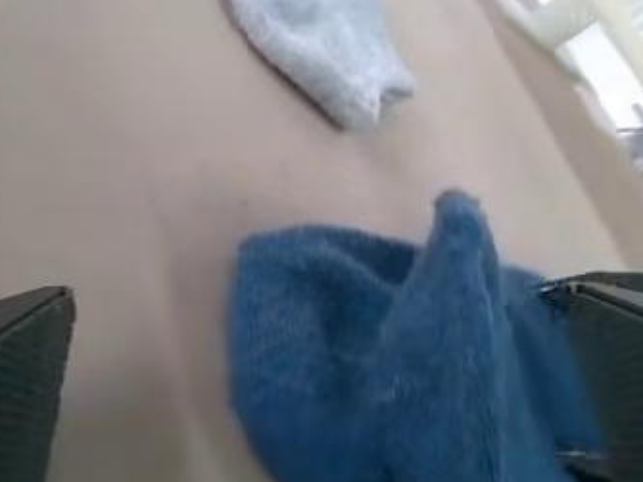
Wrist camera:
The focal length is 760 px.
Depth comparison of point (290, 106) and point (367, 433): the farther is point (290, 106).
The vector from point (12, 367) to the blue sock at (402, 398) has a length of 77 mm.
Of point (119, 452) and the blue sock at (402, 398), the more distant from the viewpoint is the blue sock at (402, 398).
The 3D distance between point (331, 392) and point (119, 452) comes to 45 mm.
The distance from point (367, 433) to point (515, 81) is 383 mm.
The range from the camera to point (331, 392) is 144 mm.
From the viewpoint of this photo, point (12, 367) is 76 mm away.
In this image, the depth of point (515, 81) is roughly 481 mm.
